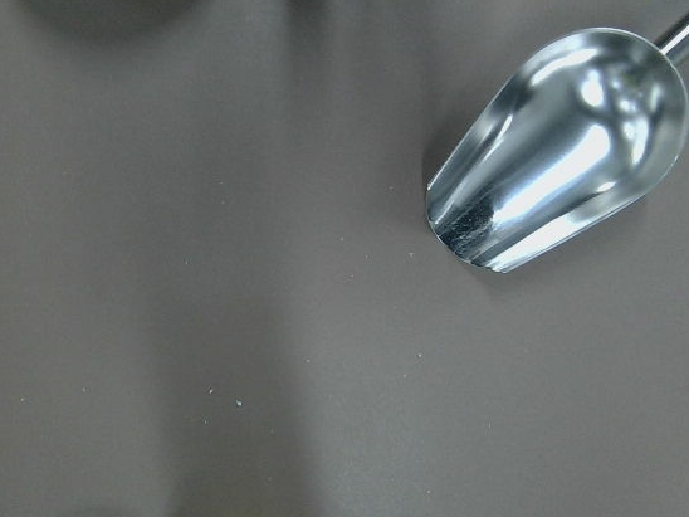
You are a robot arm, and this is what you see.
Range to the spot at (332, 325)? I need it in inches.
Depth: 14.2 in.

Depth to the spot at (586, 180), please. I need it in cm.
The depth is 33.3 cm.

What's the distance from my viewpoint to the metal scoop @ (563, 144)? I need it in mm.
Estimated at 330 mm.

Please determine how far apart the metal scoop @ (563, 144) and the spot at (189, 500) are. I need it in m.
~0.313 m

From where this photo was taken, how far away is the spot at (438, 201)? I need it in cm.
I'd estimate 34.9 cm.

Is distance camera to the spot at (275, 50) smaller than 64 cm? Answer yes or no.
yes

